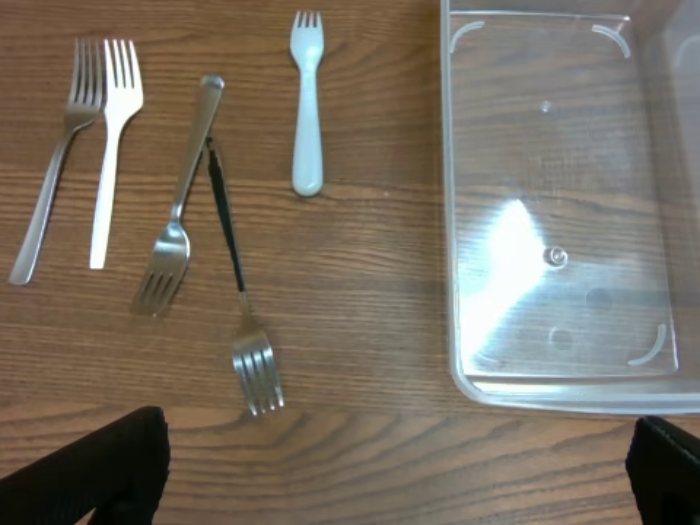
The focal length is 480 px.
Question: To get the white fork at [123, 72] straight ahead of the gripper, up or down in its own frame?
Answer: up

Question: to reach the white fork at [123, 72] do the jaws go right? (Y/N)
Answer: N

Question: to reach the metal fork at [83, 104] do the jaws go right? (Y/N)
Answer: N

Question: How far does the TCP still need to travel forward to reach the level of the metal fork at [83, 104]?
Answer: 0.296 metres

